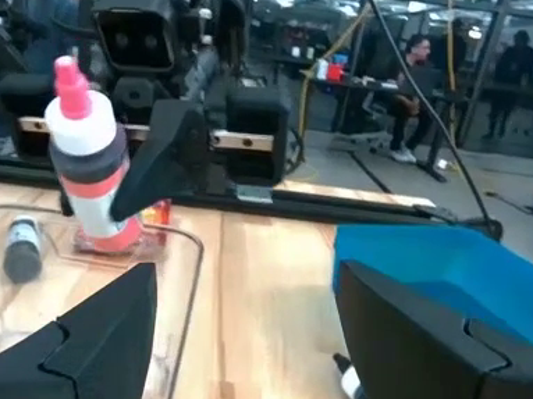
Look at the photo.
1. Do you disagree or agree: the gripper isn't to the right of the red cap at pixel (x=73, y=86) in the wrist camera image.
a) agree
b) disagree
b
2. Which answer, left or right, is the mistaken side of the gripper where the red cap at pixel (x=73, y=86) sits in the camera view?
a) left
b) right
b
